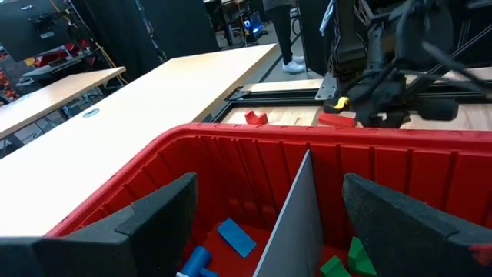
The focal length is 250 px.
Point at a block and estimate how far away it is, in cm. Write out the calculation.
Pixel: (229, 230)
Opposite edges: (222, 223), (250, 251)
Apparent size = sqrt((250 - 222)**2 + (251 - 223)**2) = 40 px
Actual size ~ 6.5 cm
Depth = focal length * actual size / apparent size = 250 * 6.5 / 40 = 40.6 cm
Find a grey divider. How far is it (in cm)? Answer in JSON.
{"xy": [290, 255], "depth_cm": 23.7}
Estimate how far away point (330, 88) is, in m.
0.71
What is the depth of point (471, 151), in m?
0.20
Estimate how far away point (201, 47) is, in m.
3.23
